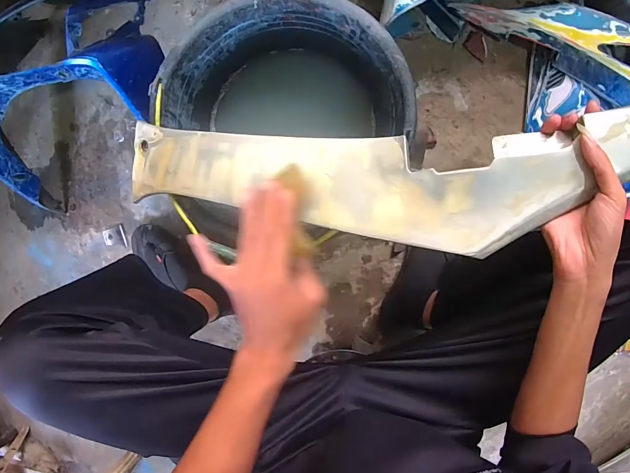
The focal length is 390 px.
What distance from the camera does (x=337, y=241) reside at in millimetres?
713

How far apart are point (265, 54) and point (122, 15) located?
0.431 metres

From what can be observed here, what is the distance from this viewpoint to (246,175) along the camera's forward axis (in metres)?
0.389

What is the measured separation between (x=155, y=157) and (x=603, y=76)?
760mm

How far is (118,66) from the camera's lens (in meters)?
0.450

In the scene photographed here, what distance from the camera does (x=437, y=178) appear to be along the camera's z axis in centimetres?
30.9

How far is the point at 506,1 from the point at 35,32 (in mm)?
1092

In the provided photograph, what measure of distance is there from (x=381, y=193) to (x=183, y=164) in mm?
228

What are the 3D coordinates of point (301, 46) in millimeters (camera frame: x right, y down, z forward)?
(-18, -302, 568)

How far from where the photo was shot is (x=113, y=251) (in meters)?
0.746

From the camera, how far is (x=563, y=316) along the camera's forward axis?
28.1cm

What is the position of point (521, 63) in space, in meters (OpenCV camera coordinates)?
(0.417, -0.329, 0.635)

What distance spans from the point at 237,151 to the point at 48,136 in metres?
0.667

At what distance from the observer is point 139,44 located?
502mm

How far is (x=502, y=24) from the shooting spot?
0.563 m

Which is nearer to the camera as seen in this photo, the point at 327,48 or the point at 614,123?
the point at 614,123

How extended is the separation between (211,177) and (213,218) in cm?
6.9

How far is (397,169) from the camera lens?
325 millimetres

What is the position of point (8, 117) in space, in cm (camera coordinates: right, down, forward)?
(-77.6, -28.5, 72.3)
